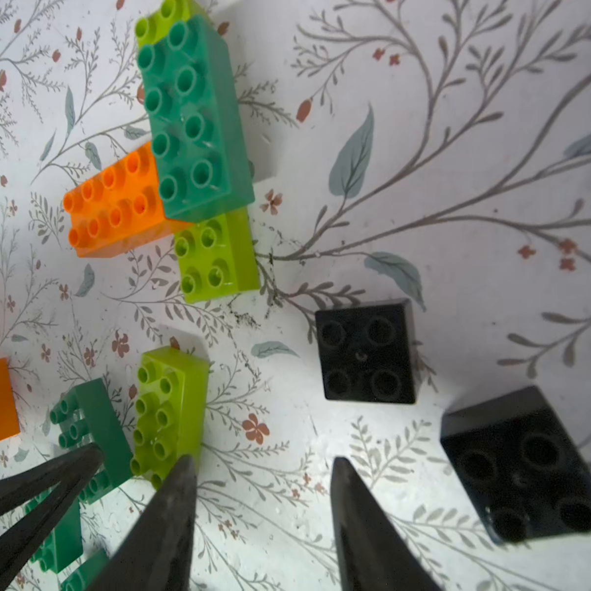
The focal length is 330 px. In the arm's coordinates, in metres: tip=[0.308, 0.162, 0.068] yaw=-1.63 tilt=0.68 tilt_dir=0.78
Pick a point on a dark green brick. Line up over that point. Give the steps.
Dark green brick: at (193, 116)
Going straight down, the gripper lands at: (333, 410)
Gap right in the picture ≈ -0.036 m
Gap up in the picture ≈ 0.107 m
Picture right, in the arm's axes = (cos(yaw), sin(yaw)) = (cos(-1.63), sin(-1.63)) = (-0.059, -0.998)
Picture up, in the arm's axes = (-sin(yaw), cos(yaw)) = (0.998, -0.059)
Move = gap right · picture right + gap up · picture up = -0.036 · (-0.059, -0.998) + 0.107 · (0.998, -0.059) = (0.109, 0.030) m
Target = tip + move = (0.308, 0.162) + (0.109, 0.030) = (0.417, 0.192) m
Length of the move = √(0.109² + 0.030²) = 0.113 m
Lined up already (within 0.02 m)? 0.113 ≥ 0.02, so no
